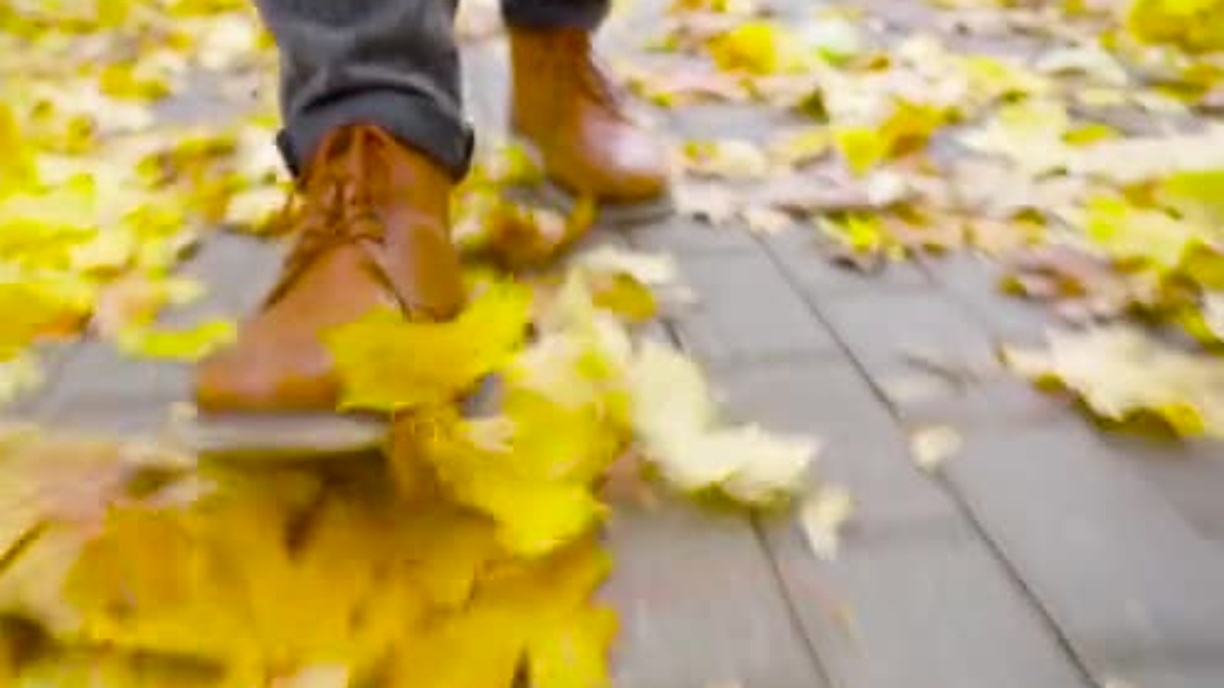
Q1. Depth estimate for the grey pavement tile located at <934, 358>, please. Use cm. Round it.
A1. The grey pavement tile located at <934, 358> sits about 106 cm away.

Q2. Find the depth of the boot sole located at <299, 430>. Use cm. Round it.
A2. Maybe 95 cm.

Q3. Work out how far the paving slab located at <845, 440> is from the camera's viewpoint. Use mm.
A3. Estimated at 986 mm.

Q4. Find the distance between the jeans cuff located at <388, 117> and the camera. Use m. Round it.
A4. The jeans cuff located at <388, 117> sits about 1.08 m away.

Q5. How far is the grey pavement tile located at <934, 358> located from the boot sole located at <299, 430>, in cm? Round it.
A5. ~41 cm

